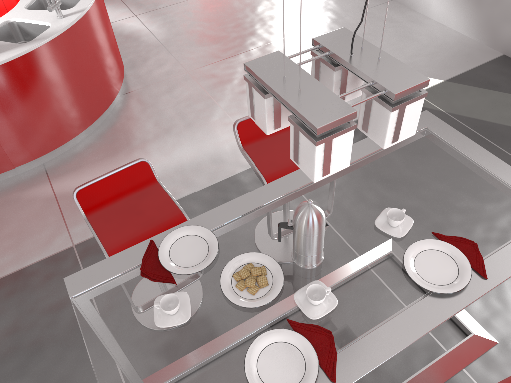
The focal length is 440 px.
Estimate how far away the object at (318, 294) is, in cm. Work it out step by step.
Endpoints: (306, 291), (331, 291)
Real size: about 7.8 cm
Apparent size = 331 - 306 = 25 px
Distance = focal length * real size / apparent size = 440 * 7.8 / 25 = 137.3 cm
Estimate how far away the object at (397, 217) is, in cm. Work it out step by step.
Endpoints: (394, 208), (394, 227)
Real size: about 6.9 cm
Apparent size = 227 - 208 = 19 px
Distance = focal length * real size / apparent size = 440 * 6.9 / 19 = 159.8 cm
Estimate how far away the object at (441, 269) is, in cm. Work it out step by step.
Endpoints: (404, 266), (471, 266)
Real size: about 22.2 cm
Apparent size = 471 - 404 = 67 px
Distance = focal length * real size / apparent size = 440 * 22.2 / 67 = 145.8 cm
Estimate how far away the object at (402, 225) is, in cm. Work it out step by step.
Endpoints: (382, 211), (408, 232)
Real size: about 12.1 cm
Apparent size = sqrt((408 - 382)^2 + (232 - 211)^2) = 33 px
Distance = focal length * real size / apparent size = 440 * 12.1 / 33 = 161.3 cm
